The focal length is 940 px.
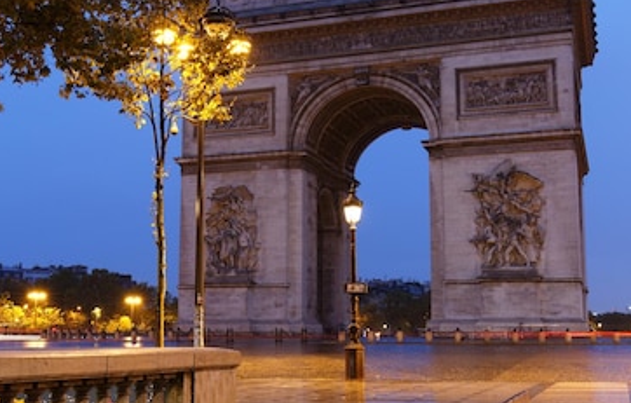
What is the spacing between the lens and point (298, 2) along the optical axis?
4432 centimetres

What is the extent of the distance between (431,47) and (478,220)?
8060 millimetres

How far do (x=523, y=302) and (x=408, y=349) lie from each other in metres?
5.28

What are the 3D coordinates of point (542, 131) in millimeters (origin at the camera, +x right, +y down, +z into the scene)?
(9126, -2792, 37993)

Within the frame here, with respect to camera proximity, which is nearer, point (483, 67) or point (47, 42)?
point (47, 42)

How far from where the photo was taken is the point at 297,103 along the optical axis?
4309cm

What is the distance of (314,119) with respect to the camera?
141ft

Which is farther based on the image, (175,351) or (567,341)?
(567,341)

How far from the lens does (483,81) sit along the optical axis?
39.8 m

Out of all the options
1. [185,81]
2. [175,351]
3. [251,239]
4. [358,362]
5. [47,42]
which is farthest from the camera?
[251,239]

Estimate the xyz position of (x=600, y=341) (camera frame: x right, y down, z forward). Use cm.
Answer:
(1163, 570, 3846)

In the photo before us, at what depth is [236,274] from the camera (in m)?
42.3

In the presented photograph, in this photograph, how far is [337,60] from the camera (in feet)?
140

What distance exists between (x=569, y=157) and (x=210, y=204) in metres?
16.1

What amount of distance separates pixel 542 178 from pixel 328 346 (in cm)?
1088

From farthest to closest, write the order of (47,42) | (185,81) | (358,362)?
(358,362)
(185,81)
(47,42)

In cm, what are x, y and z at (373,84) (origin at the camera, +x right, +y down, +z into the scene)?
(262, -524, 4236)

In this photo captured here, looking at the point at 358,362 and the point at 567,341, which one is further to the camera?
the point at 567,341

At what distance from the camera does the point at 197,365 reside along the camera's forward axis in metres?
7.19

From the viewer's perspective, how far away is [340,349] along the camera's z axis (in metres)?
34.3

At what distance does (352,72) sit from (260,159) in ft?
18.8

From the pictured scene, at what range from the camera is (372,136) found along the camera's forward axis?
51677 millimetres

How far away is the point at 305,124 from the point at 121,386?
36685 mm
